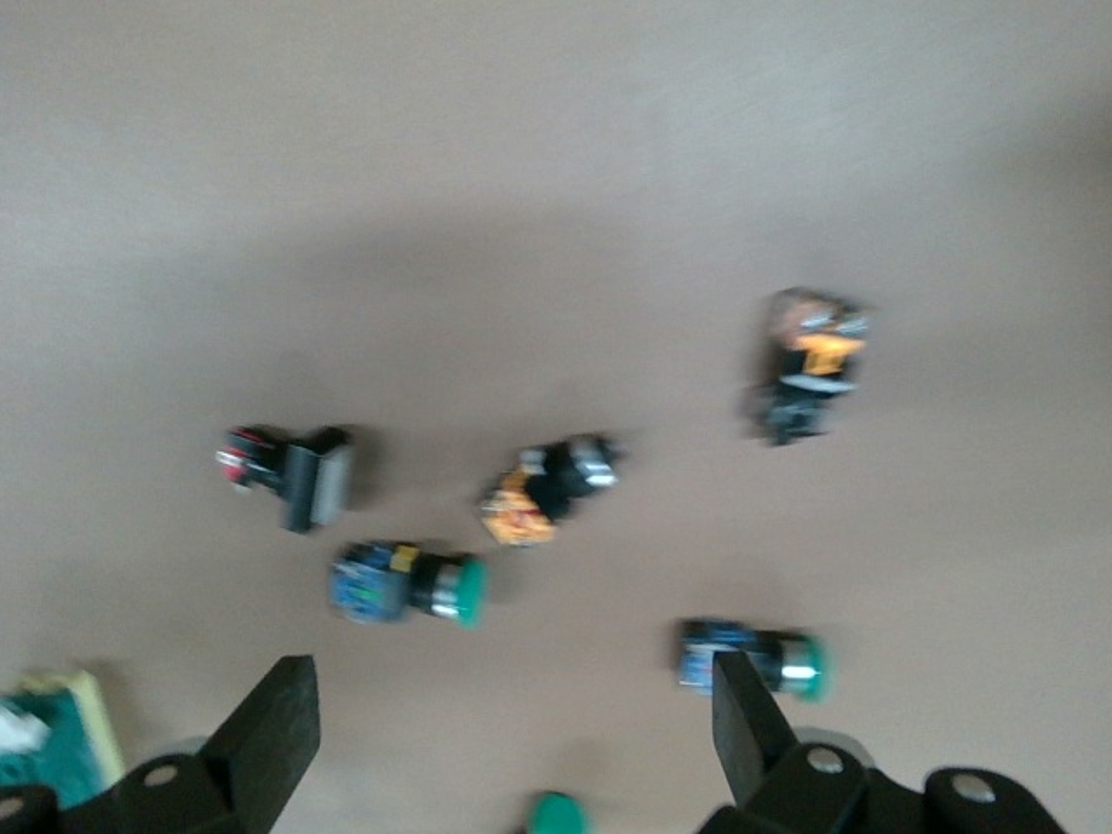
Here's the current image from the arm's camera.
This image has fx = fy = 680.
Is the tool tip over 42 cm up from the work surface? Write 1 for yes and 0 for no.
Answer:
0
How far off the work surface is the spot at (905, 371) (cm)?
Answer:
0.0 cm
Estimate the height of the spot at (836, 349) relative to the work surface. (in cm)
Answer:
3.6 cm
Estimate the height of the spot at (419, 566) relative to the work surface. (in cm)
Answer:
1.6 cm
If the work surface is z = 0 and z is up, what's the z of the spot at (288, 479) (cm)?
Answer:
2.9 cm
